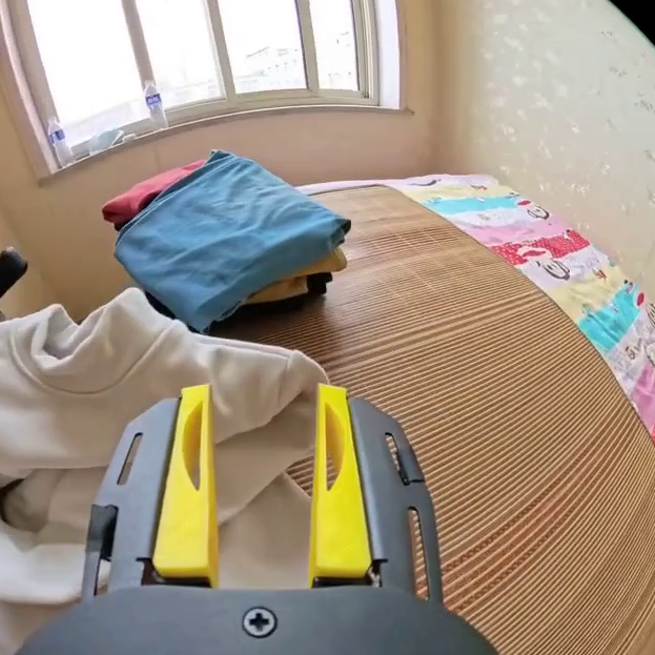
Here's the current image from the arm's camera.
> How do point [187, 159] and point [280, 230] compare, which is closer to the camera?
point [280, 230]
> Measure how far point [94, 199] and point [187, 159] are from each other. [centimeters] Digits only.
47
> Is point [447, 196] nearer the camera than point [454, 345], or is it the reverse?
point [454, 345]
> Find the distance between point [442, 319] and the camera. [centimeters] Digits only.
55
> How much further from the camera does point [94, 199] appear to be than point [360, 375] (centimeters)? Digits only.
61
> What distance is there between point [454, 345] and point [280, 230] (centimeters)? Digits only.
34
